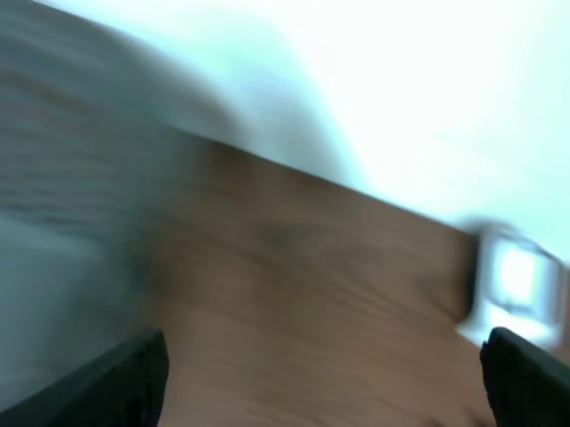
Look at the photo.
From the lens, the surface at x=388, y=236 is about 50.7 cm away.
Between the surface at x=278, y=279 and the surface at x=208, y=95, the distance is 21.9 cm.
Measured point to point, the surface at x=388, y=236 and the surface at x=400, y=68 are 24.3 cm apart.
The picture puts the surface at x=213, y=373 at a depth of 39.5 cm.
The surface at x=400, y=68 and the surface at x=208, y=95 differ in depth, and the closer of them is the surface at x=400, y=68.
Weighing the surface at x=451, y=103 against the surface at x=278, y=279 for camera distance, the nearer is the surface at x=451, y=103.
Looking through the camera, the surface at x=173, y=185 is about 48.2 cm away.
